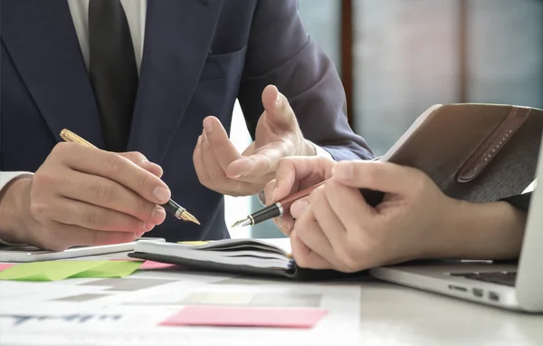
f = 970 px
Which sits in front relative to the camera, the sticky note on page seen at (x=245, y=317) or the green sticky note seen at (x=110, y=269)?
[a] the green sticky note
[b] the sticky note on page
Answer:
[b] the sticky note on page
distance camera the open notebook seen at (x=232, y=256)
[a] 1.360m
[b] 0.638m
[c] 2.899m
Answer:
[b] 0.638m
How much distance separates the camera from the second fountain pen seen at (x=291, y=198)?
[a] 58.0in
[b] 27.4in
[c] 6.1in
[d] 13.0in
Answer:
[b] 27.4in
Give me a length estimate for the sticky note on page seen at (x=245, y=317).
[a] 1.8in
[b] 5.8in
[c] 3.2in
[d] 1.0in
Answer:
[c] 3.2in
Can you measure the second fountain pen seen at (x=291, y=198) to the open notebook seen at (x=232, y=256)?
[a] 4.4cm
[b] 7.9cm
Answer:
[b] 7.9cm
